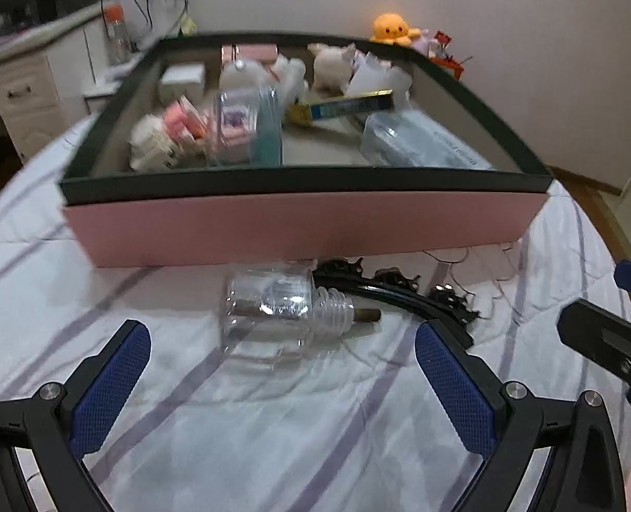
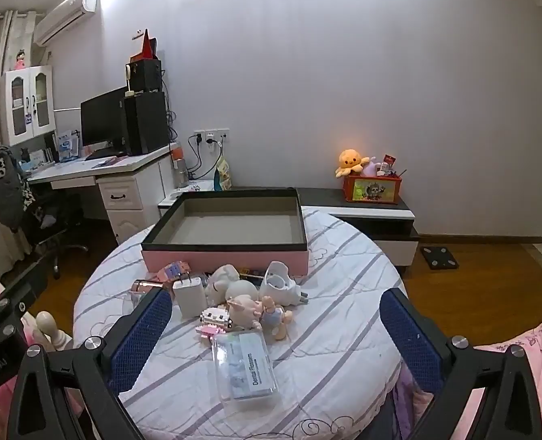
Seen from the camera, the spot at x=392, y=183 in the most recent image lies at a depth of 131.4 cm.
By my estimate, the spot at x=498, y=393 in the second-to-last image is 6.9 cm from the camera.
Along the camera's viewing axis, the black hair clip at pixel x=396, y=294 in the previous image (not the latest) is 15.7 cm out.
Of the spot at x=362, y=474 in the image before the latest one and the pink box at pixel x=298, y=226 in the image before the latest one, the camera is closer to the spot at x=362, y=474 in the image before the latest one.
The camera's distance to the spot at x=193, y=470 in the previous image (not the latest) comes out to 9.8 cm.
